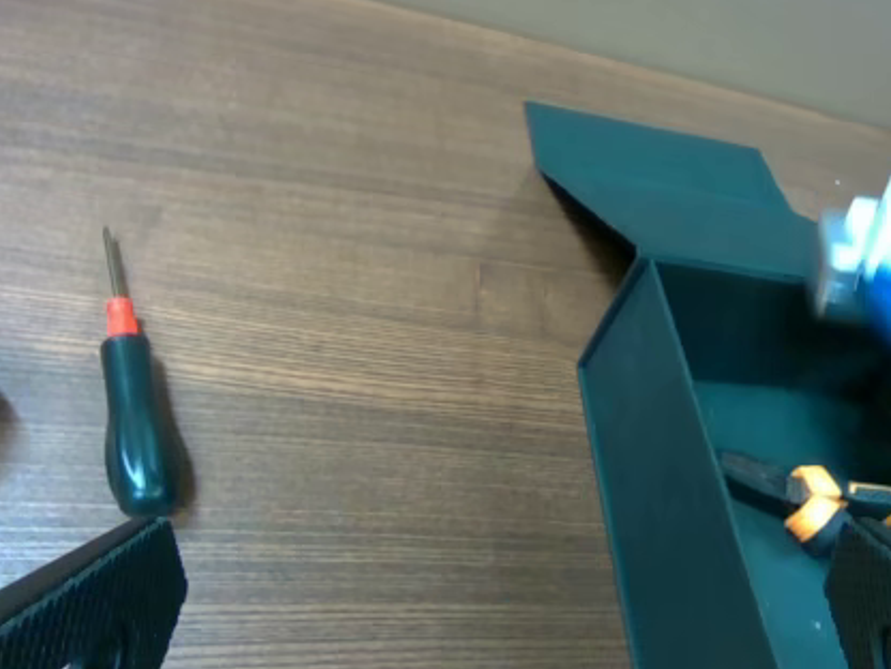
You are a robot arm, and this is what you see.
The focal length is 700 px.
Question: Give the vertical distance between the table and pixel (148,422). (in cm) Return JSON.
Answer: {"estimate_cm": 1.9}

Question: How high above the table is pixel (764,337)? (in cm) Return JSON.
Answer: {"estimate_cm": 3.7}

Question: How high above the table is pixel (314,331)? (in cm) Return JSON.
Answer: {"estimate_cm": 0.0}

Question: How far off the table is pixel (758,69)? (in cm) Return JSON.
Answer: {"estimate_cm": 2.2}

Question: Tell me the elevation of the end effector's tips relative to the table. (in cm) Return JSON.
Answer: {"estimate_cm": 16.4}

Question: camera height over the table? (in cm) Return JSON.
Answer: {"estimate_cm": 25.3}

